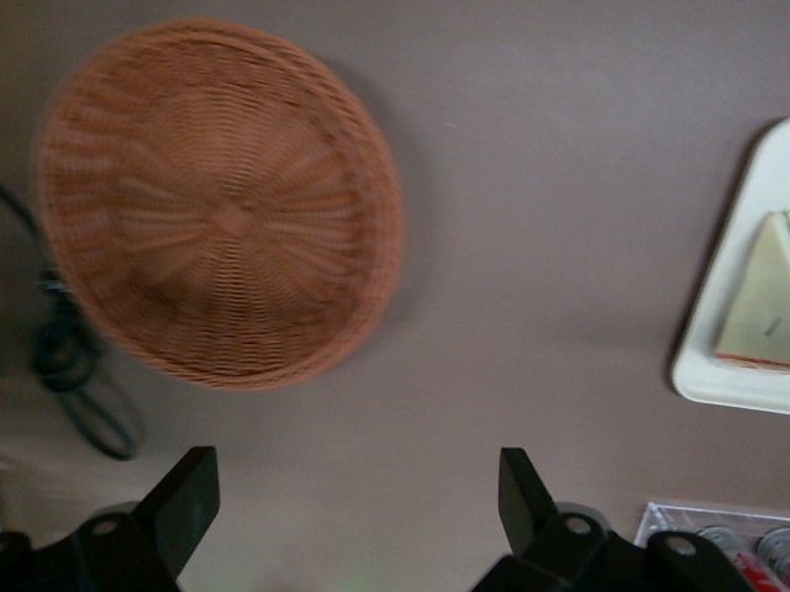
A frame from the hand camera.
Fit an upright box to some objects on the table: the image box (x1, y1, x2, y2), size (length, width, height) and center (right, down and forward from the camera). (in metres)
round wicker basket: [37, 18, 404, 390], [0.282, 0.281, 0.060], [-0.139, -0.065, 0.406] m

